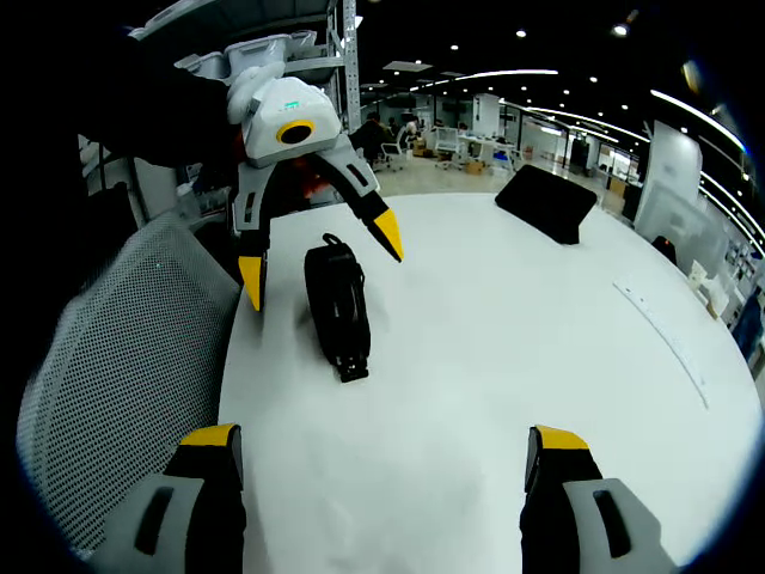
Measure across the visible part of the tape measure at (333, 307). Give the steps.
Actual size: about 4.5 cm
Edges: (311, 310), (365, 304)
Size in the image = sqrt((365 - 311)^2 + (310 - 304)^2) = 54 px
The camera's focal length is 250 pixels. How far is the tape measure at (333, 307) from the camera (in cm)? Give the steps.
Distance from the camera = focal length * actual size / size in the image = 250 * 4.5 / 54 = 20.8 cm
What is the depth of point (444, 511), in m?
0.120
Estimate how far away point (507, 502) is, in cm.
11.7
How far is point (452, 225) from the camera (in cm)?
40.6
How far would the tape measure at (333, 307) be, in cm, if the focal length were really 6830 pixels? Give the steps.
Distance from the camera = focal length * actual size / size in the image = 6830 * 4.5 / 54 = 569.2 cm
